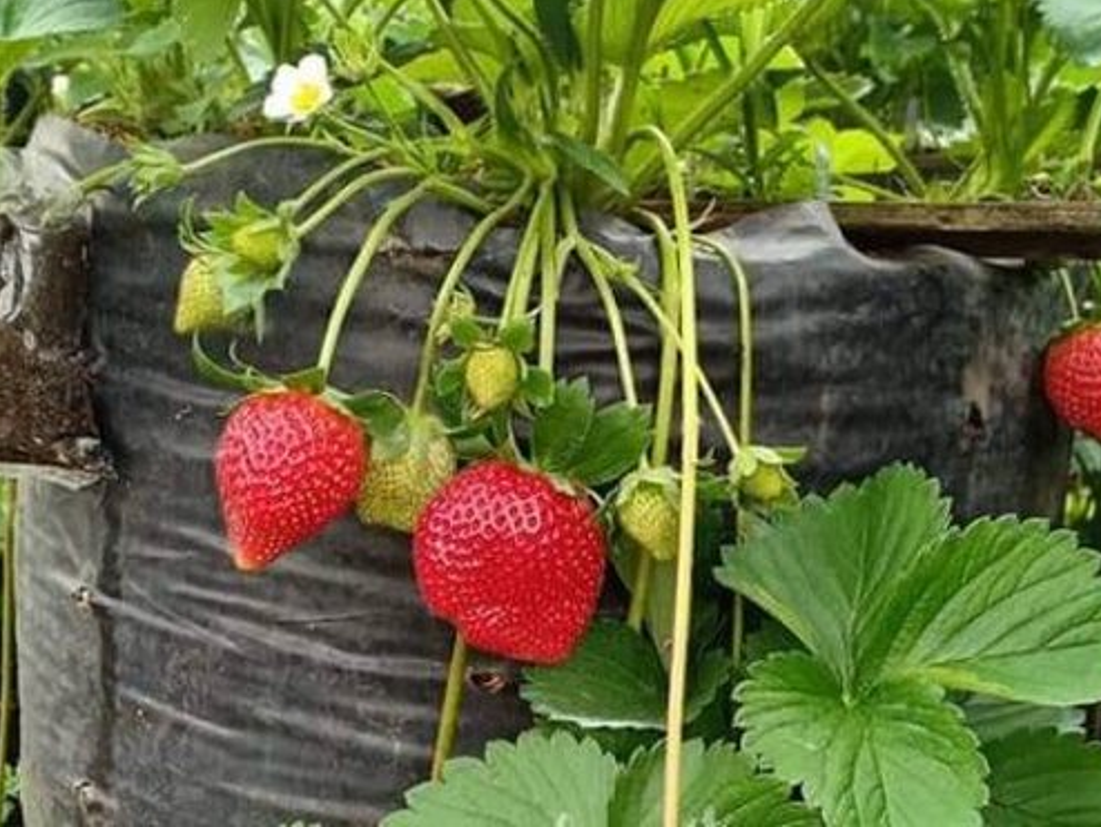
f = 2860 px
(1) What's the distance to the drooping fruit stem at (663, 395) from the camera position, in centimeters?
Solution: 58.1 cm
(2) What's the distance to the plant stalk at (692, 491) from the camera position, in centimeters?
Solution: 54.4 cm
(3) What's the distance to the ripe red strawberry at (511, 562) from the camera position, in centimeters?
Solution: 54.7 cm
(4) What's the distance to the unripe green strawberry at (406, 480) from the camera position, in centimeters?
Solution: 56.5 cm
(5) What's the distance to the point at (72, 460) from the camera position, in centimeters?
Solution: 65.1 cm
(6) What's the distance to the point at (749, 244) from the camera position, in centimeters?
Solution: 63.2 cm
